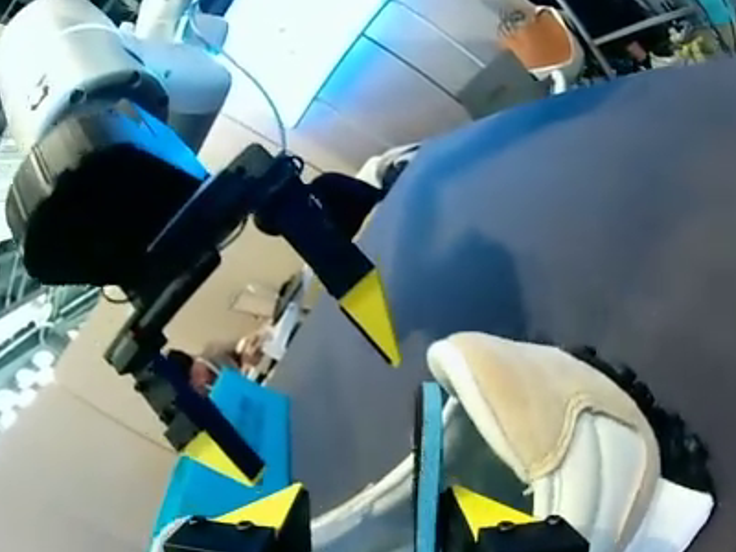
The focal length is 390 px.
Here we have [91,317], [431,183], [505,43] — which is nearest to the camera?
[431,183]

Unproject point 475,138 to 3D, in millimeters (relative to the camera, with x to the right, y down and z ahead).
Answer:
(181, -241, 627)

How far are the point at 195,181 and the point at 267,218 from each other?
0.038 metres

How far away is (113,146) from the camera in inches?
4.05

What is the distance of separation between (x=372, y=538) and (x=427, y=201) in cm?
57.2

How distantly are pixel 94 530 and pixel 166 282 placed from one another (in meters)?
2.050

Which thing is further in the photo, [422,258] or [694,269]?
[422,258]

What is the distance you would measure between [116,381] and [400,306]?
239.7cm

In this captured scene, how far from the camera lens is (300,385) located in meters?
0.695

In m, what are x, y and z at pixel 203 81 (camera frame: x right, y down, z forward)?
(-0.134, -0.166, 0.275)

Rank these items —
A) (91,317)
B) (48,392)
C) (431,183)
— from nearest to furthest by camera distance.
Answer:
1. (431,183)
2. (48,392)
3. (91,317)

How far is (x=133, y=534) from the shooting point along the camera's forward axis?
1400mm

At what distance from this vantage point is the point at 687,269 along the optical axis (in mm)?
161

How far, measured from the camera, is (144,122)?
0.470ft

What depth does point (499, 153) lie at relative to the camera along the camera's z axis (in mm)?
493

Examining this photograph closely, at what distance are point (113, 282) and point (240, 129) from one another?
7.339 feet

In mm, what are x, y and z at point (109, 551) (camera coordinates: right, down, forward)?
(-1281, 1244, 1205)

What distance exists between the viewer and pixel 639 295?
0.606ft

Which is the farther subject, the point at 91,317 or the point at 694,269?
the point at 91,317

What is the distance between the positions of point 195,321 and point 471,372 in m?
2.593

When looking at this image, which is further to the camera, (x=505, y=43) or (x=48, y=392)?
(x=48, y=392)

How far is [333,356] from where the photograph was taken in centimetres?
61.7

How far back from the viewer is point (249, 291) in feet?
7.241
